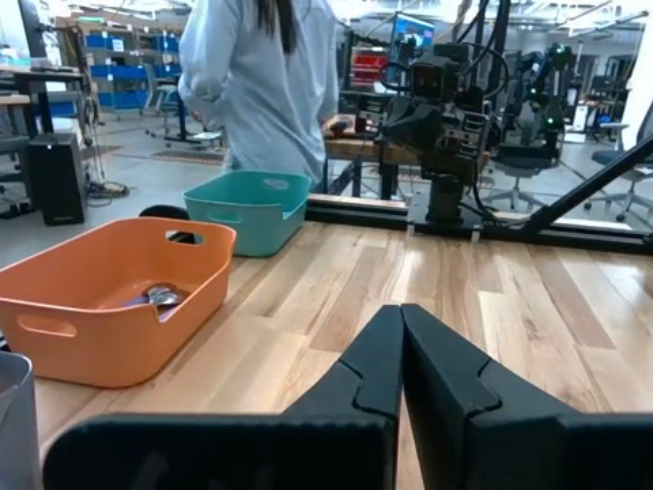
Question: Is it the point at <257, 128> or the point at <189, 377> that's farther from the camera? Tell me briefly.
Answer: The farther one is the point at <257, 128>.

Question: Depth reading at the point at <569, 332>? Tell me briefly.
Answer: It's roughly 44.6 cm from the lens.

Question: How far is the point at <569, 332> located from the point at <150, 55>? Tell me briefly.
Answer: About 565.7 cm apart.

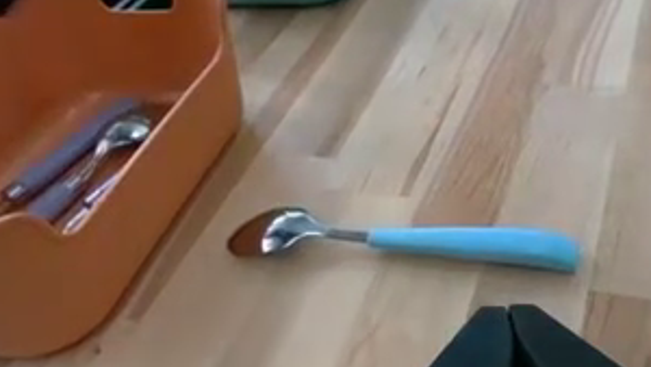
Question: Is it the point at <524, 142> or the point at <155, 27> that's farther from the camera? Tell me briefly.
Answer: The farther one is the point at <155, 27>.

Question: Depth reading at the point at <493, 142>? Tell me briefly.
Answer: It's roughly 33.7 cm from the lens.

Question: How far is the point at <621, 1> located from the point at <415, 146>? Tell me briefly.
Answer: About 17.2 cm apart.

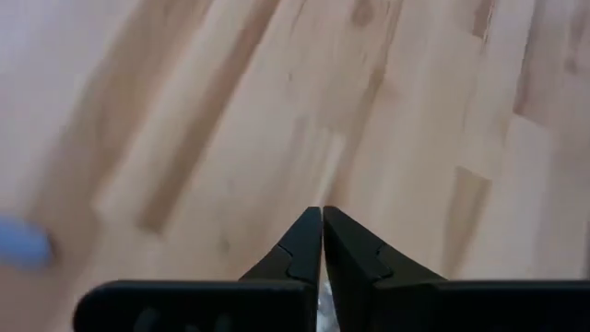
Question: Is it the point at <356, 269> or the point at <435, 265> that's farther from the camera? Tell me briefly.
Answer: The farther one is the point at <435, 265>.

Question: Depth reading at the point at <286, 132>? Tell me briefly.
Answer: It's roughly 21.3 cm from the lens.

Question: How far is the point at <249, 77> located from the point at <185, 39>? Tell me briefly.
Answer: About 5.2 cm apart.

